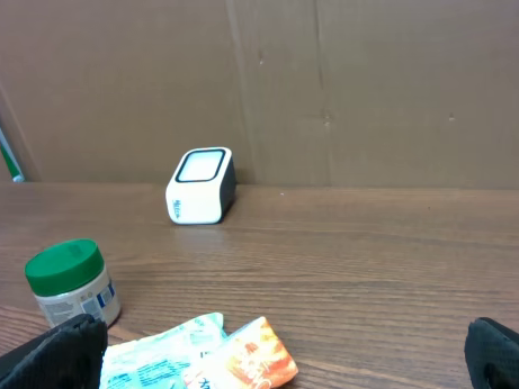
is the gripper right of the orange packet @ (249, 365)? Yes.
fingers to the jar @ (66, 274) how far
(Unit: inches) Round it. 13 inches.
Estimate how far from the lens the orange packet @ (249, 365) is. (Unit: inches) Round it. 11 inches.
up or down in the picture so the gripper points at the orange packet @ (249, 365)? Down.
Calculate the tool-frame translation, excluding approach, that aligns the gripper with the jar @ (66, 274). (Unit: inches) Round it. Left by 8 inches, down by 5 inches.
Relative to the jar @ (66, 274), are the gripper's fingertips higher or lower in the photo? Lower.
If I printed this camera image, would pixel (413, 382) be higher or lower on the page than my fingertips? Lower.
